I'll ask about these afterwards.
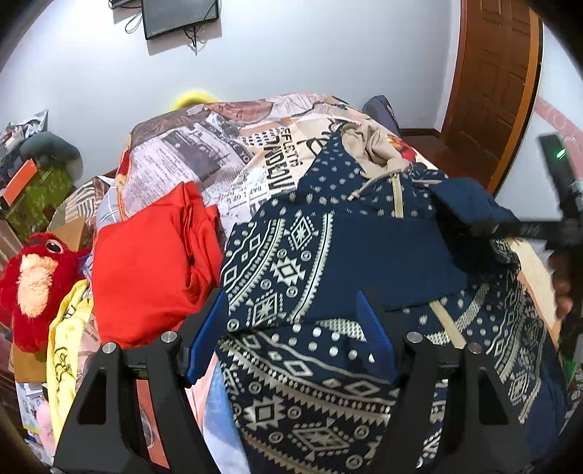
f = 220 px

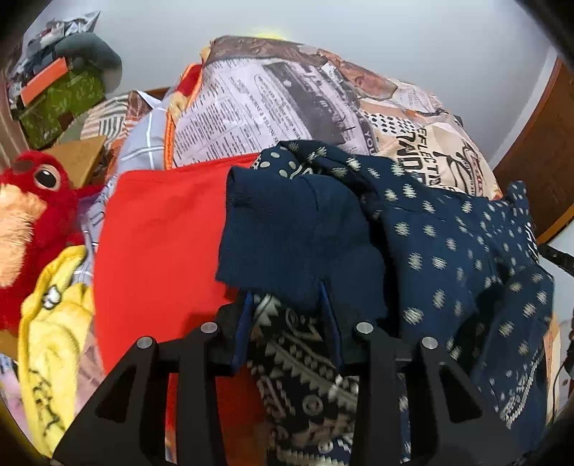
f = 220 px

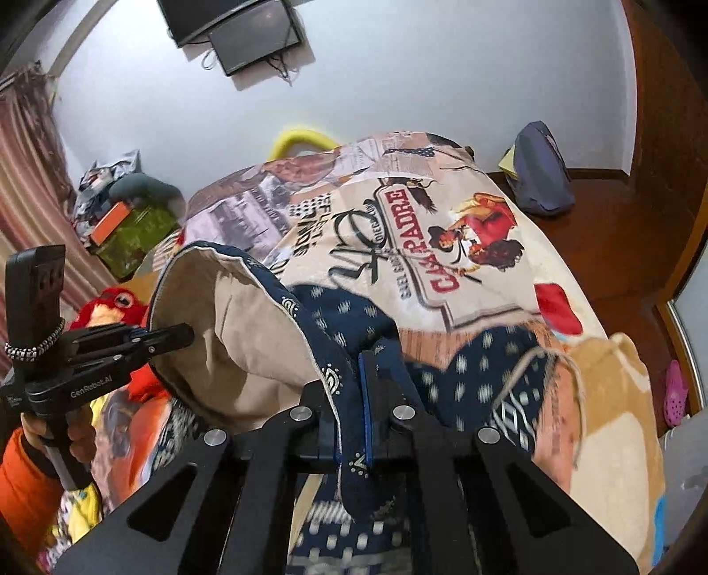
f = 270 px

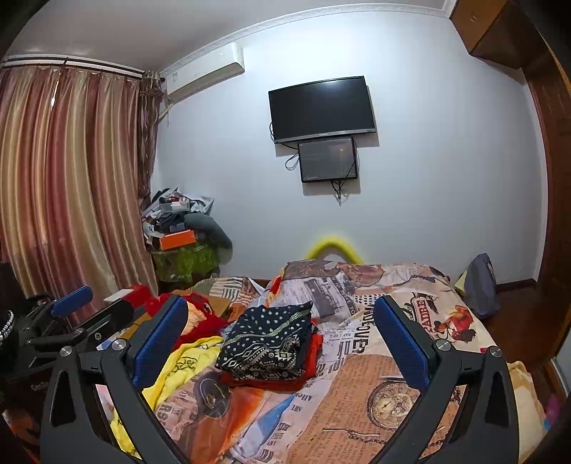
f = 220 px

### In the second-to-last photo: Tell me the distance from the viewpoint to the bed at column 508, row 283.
0.335 metres

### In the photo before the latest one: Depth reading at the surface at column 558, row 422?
0.174 metres

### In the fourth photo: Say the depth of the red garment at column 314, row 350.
0.485 metres

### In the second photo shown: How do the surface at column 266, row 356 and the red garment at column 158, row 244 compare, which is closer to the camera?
the surface at column 266, row 356

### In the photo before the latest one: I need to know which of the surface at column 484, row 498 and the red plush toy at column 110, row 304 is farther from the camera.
the red plush toy at column 110, row 304

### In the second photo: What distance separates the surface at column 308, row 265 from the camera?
0.118 metres

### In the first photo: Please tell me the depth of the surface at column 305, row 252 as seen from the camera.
0.260 metres

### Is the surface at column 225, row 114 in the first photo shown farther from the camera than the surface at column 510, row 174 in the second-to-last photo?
no

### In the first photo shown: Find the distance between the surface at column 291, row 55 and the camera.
0.989 metres

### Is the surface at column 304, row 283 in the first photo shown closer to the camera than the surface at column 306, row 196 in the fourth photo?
yes

